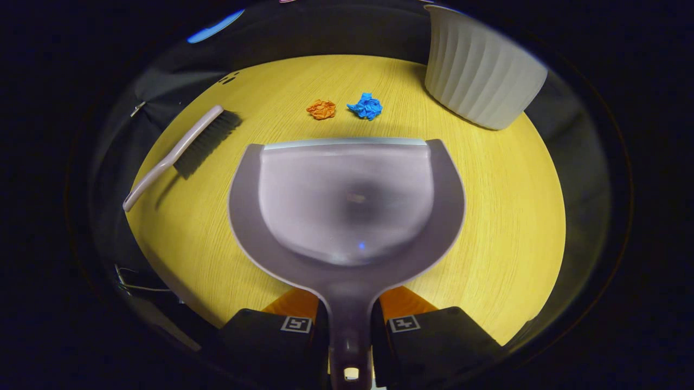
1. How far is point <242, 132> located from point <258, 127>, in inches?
Around 1.3 inches, point to point.
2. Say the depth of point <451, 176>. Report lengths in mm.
Roughly 145 millimetres from the viewpoint.
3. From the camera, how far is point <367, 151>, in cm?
Looks like 17.2 centimetres.
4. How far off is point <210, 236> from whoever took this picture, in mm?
166 millimetres, roughly.
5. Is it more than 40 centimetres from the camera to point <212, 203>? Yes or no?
No.
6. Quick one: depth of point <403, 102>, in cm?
Point <403, 102> sits about 22.2 centimetres away.
